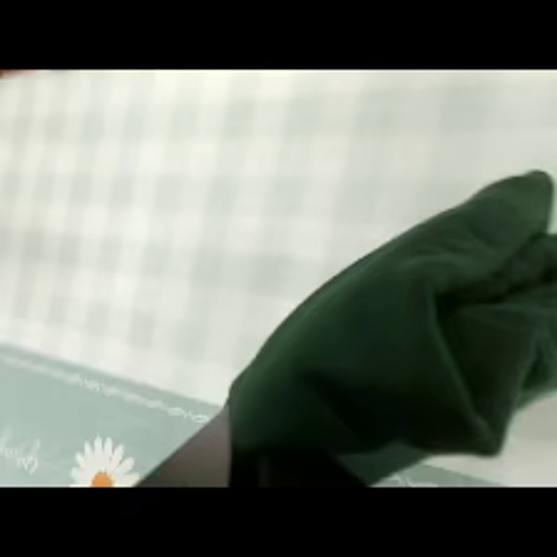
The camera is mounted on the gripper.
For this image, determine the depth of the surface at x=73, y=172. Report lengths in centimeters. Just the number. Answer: 74.6
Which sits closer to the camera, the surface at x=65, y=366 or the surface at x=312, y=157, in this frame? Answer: surface at x=312, y=157
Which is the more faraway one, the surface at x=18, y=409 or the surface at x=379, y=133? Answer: surface at x=18, y=409
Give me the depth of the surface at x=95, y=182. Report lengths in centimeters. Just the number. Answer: 72.0
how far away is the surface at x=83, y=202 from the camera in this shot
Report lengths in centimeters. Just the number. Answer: 73.1
